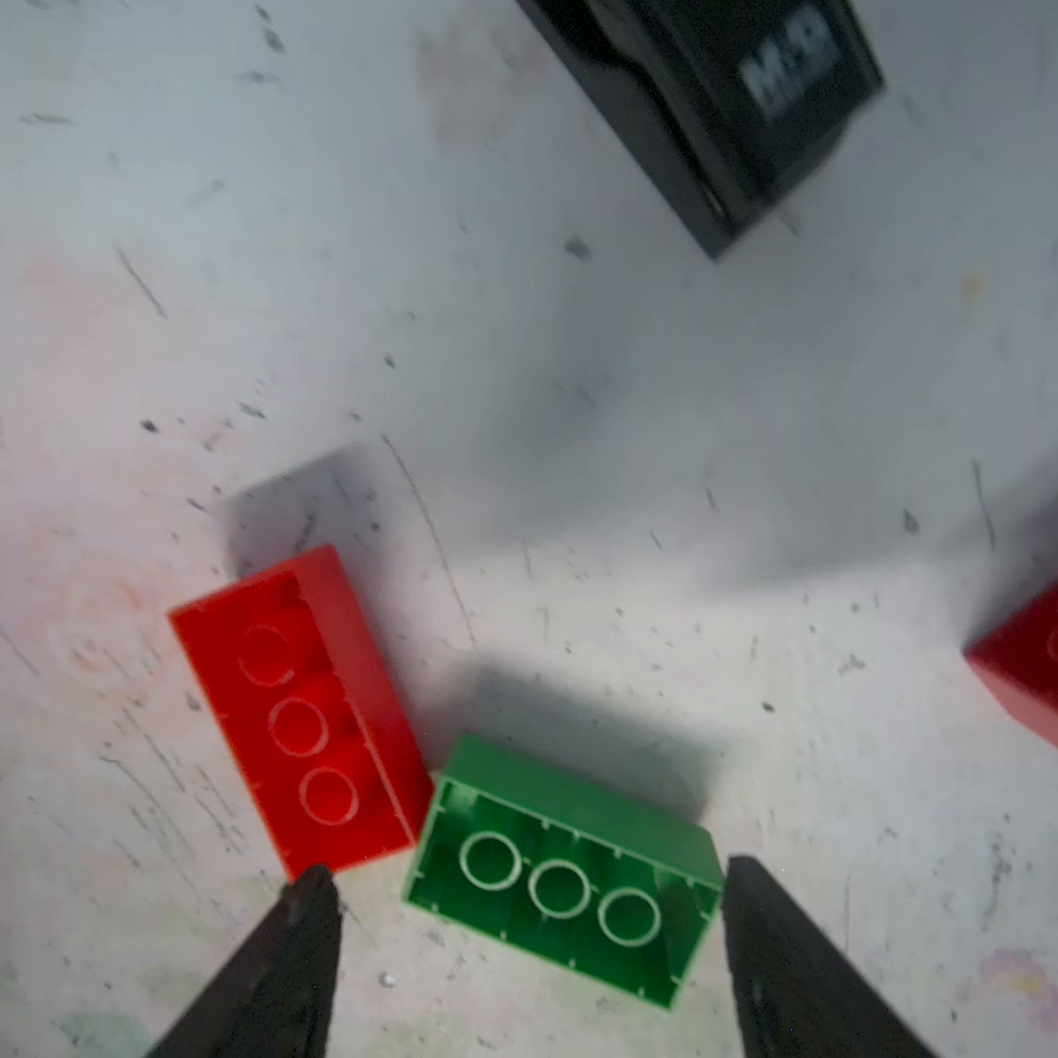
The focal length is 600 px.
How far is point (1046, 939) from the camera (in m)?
0.143
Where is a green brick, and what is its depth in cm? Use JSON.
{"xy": [587, 878], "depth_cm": 12.6}
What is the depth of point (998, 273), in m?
0.121
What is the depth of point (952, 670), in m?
0.135
